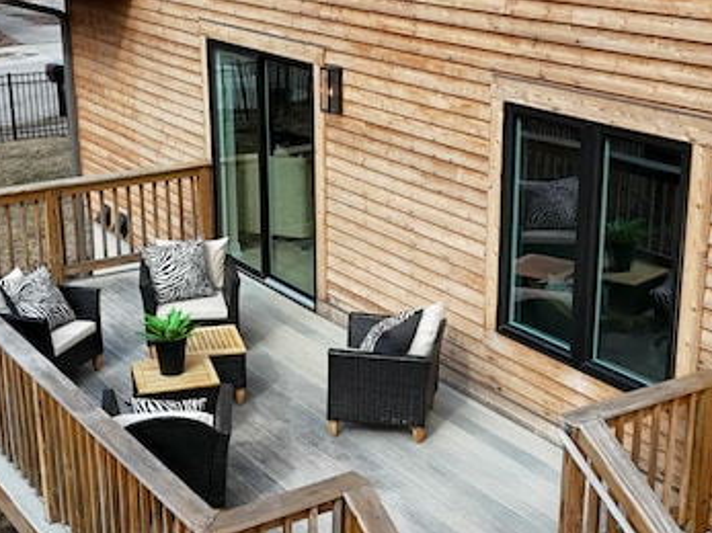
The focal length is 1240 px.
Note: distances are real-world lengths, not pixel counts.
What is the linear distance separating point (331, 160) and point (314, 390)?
1737mm

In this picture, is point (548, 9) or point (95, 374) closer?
point (548, 9)

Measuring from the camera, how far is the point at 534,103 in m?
6.78

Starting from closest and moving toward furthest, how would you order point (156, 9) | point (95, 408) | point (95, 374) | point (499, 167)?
point (95, 408) < point (499, 167) < point (95, 374) < point (156, 9)

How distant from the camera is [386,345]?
288 inches

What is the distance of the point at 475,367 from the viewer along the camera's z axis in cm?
775

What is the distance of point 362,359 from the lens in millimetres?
7108

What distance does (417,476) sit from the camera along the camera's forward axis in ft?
22.4

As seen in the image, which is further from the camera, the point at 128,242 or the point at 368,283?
the point at 128,242

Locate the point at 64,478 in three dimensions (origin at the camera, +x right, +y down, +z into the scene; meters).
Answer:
(-1.43, 1.04, 6.05)

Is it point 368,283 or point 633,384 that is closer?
point 633,384

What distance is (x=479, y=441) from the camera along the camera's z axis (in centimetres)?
723

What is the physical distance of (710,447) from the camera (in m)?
6.01

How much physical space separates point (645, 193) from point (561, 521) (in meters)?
1.71

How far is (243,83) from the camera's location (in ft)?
32.2

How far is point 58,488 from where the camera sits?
6.20 m

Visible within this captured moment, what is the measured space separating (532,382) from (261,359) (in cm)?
213

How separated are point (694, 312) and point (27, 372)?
3.30 m

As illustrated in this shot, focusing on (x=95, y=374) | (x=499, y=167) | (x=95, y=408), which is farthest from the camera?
(x=95, y=374)

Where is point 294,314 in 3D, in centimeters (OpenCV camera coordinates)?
(-47, 37, 942)

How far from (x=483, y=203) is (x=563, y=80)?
1064mm

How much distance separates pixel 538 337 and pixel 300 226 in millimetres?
2874

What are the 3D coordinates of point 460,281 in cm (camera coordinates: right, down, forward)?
(65, 10, 773)
